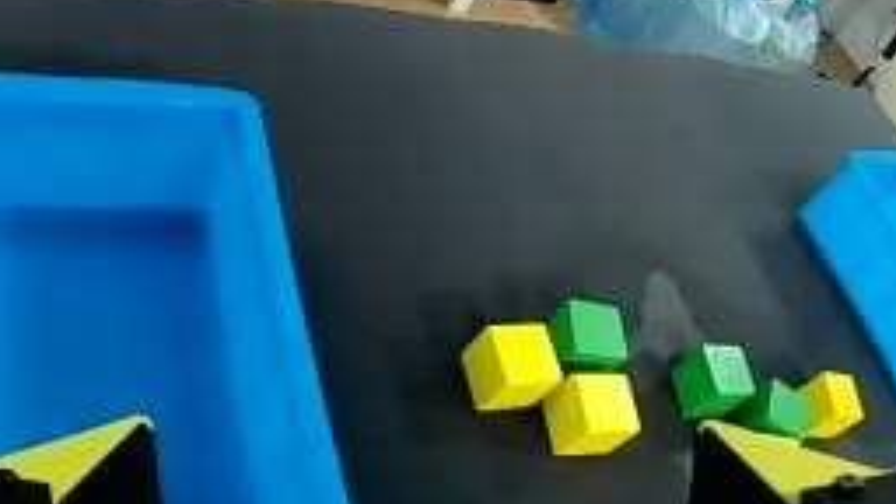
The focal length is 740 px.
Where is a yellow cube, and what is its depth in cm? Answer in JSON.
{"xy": [509, 365], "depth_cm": 31.2}
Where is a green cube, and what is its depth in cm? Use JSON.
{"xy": [712, 376], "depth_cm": 35.1}
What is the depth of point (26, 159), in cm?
27.2
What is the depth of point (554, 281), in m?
0.396
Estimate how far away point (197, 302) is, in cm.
30.1
